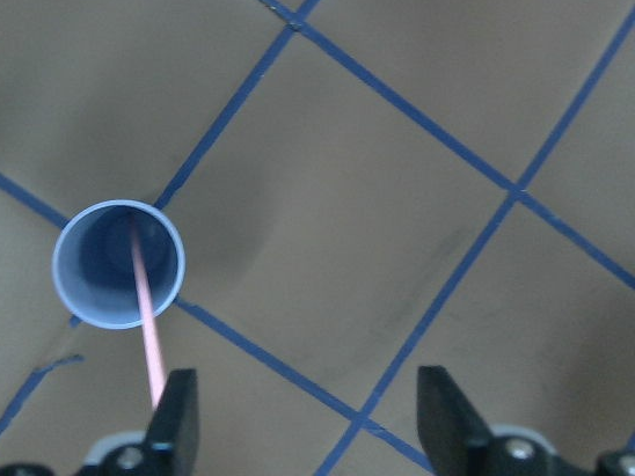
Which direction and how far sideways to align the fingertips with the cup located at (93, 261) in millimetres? left: 141
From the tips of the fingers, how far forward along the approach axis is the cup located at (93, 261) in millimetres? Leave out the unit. 240
